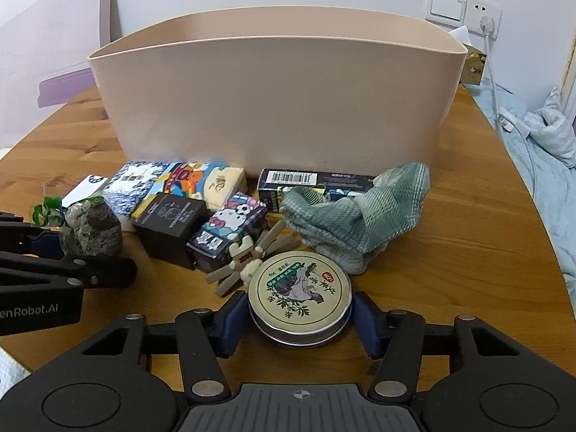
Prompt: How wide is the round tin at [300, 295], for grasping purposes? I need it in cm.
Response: 4.5cm

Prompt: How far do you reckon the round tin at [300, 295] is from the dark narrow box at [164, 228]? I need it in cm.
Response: 9.3cm

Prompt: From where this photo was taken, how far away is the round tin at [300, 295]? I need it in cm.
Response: 13.3cm

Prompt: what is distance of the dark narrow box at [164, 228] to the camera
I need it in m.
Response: 0.170m

